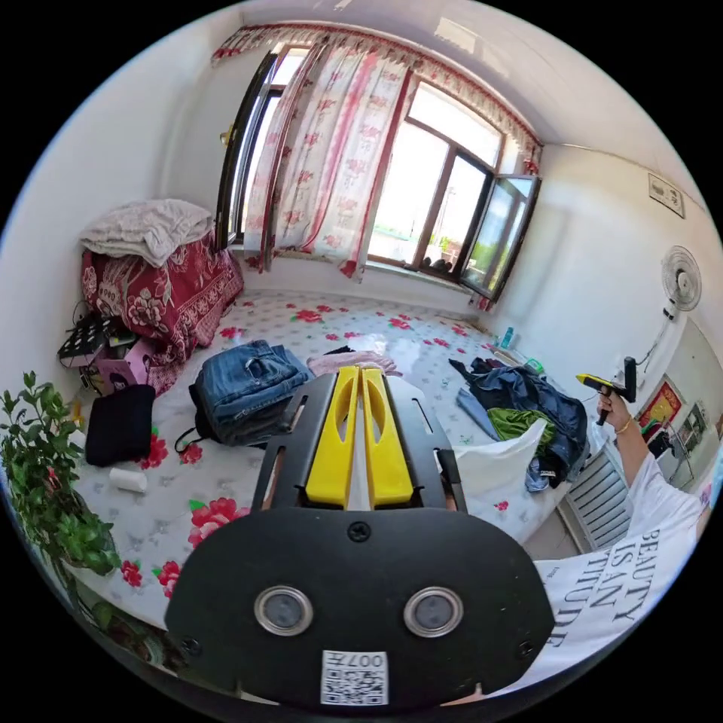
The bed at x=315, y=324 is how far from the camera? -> 1.46 m
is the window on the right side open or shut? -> open
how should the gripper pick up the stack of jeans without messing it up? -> Grip the whole stack firmly from the side and lift it slowly while keeping it level.
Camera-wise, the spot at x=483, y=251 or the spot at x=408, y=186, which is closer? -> The spot at x=408, y=186
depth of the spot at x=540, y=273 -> 1.66 m
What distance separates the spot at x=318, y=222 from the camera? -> 1.50 m
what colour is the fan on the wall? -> The fan is white.
